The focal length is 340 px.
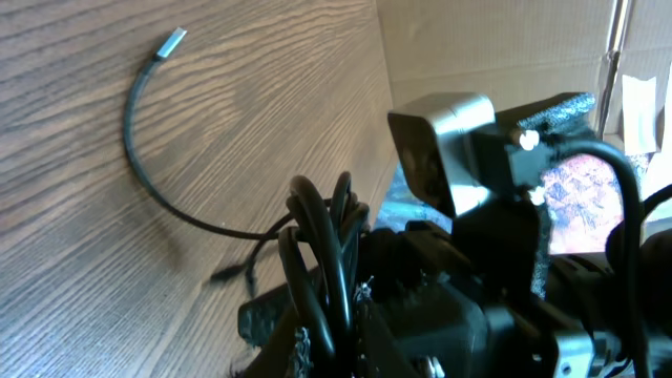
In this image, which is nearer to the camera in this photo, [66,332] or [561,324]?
[561,324]

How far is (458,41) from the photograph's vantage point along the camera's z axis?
2.379 feet

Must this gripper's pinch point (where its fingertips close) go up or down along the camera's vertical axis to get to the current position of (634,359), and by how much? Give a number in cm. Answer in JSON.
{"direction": "down", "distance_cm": 3.5}

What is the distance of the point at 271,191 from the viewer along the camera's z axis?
38.4 centimetres

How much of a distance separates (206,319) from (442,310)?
9.82 inches

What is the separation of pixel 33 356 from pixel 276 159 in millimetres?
262

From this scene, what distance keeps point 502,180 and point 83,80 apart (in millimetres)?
238

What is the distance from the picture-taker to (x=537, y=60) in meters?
0.70

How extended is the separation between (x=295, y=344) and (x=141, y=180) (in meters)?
0.22

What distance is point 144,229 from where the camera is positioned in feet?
0.80

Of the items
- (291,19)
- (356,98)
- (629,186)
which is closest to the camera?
(629,186)

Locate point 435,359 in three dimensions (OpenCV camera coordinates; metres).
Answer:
(0.030, 0.052, 0.104)

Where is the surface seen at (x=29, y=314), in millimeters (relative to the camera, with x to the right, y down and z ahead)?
(-166, 67, 182)

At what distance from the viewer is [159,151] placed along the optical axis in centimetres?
25.3

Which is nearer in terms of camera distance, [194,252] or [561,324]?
[561,324]

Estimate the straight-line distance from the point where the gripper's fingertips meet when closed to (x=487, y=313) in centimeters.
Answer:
5.1

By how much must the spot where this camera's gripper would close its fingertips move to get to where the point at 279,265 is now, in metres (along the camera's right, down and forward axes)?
(-0.066, 0.054, 0.302)

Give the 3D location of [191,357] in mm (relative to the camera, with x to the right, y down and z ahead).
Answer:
(-121, 139, 281)

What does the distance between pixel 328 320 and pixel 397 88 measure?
0.80 metres

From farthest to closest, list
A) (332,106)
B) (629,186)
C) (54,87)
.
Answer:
(332,106)
(54,87)
(629,186)

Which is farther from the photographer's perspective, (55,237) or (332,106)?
(332,106)

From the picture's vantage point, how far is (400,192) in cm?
103.0

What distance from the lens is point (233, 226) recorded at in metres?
0.33

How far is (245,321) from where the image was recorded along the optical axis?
142mm

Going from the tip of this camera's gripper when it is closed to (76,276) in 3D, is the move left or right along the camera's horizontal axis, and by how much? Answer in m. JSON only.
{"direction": "left", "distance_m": 0.156}

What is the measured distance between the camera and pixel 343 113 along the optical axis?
568 millimetres

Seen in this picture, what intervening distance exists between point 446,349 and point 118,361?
22.7 cm
